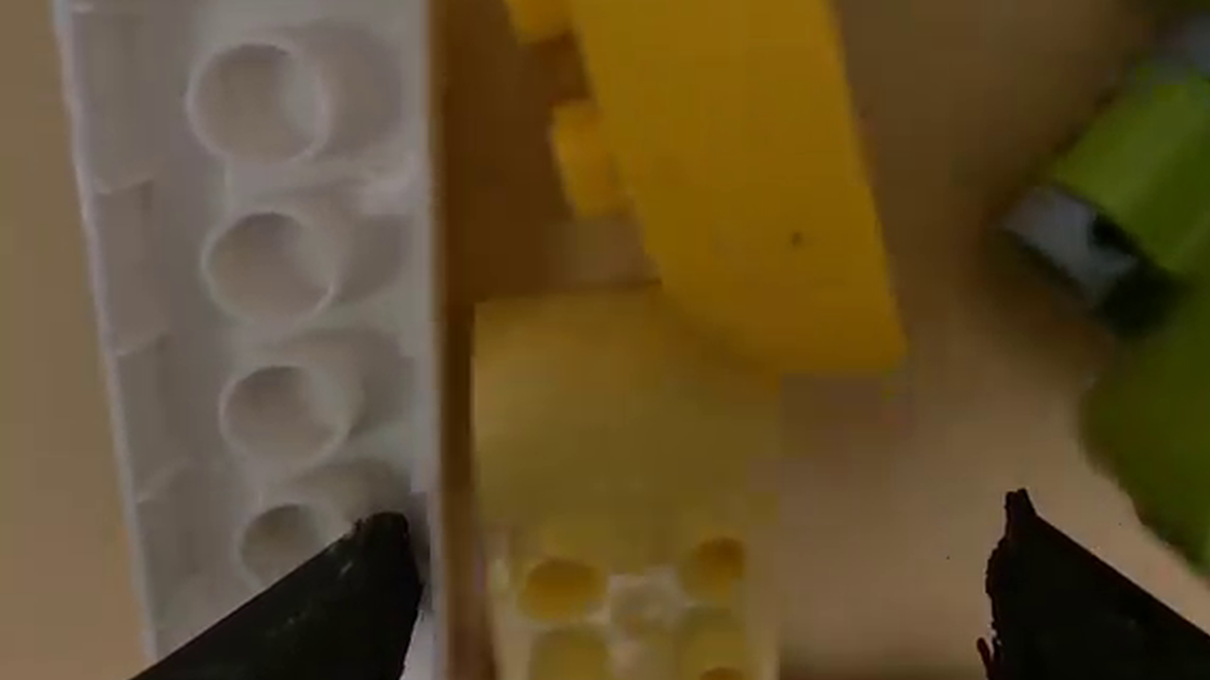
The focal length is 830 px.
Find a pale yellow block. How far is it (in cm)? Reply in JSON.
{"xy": [624, 428], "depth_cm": 8.8}
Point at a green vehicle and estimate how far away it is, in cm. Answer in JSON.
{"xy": [1202, 238], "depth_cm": 9.4}
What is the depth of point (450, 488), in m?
0.10
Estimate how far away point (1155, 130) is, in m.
0.09
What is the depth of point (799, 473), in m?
0.12
